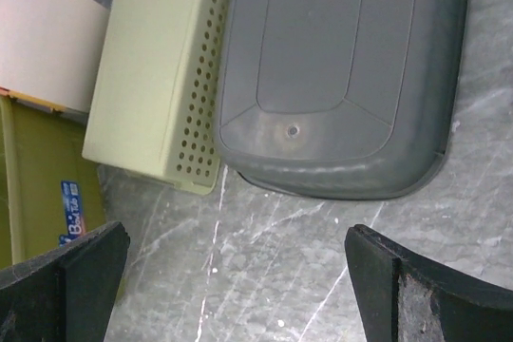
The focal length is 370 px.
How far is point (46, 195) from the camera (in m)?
0.518
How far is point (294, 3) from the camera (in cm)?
37.5
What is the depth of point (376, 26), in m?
0.322
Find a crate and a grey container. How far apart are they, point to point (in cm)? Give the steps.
Crate: at (151, 117), depth ~ 45.9 cm
Grey container: at (339, 67), depth ~ 33.8 cm
Offset across the image ~ 20.4 cm
Depth offset = 45.9 - 33.8 = 12.1 cm
Total distance = sqrt(offset across the image**2 + depth offset**2) = sqrt(20.4**2 + 12.1**2) = 23.7 cm
